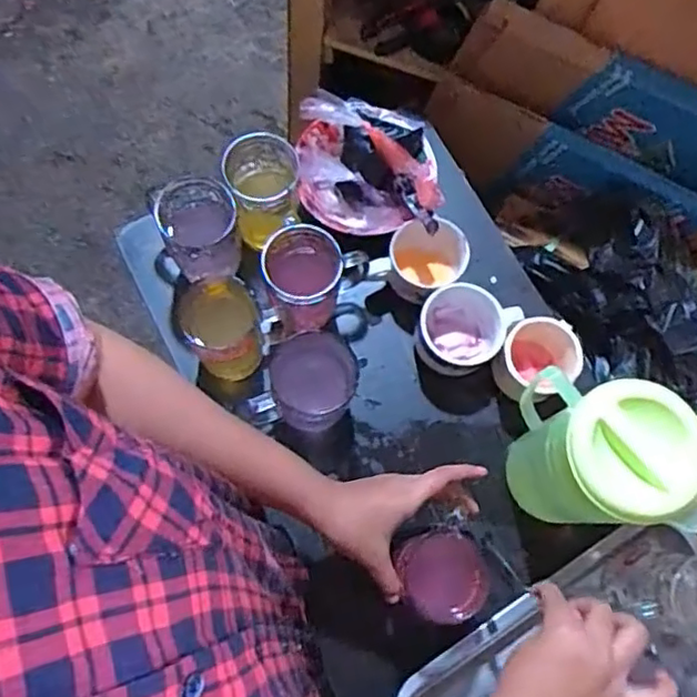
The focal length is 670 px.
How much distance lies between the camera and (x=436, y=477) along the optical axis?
587mm

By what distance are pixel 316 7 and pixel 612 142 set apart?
1.347 feet

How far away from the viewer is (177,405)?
1.639 feet

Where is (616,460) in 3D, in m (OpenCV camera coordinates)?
(0.205, 0.085, 0.514)

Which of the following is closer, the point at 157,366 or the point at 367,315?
the point at 157,366

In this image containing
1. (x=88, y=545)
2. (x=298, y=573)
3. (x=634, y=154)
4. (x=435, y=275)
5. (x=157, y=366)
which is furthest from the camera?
(x=634, y=154)

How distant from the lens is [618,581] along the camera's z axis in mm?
671

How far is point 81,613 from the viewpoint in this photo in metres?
0.246

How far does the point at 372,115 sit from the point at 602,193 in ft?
1.117

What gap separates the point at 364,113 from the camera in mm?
746

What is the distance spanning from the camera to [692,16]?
26.44 inches

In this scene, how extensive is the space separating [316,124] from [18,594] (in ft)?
2.071

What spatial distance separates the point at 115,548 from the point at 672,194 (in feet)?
2.699

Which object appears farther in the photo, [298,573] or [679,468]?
[298,573]

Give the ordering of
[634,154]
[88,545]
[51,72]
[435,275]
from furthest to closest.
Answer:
[51,72] > [634,154] > [435,275] > [88,545]

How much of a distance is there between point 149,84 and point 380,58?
107.5 centimetres

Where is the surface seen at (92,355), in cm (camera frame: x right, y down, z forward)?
(-16.4, 0.5, 42.9)

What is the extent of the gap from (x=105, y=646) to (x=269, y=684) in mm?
118

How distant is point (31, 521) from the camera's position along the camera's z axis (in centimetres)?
24.4

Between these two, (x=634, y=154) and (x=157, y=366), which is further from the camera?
(x=634, y=154)

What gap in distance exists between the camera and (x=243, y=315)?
2.043 ft

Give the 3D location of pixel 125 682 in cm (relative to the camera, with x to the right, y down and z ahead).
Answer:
(-8.2, 12.3, 24.7)

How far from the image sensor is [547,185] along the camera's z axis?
897mm
